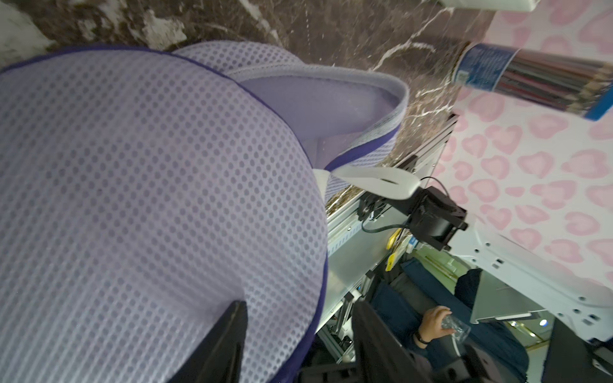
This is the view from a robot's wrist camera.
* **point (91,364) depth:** 8 cm
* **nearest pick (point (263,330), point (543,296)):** point (263,330)
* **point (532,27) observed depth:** 44 cm
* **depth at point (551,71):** 32 cm
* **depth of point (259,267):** 10 cm
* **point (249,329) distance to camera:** 10 cm
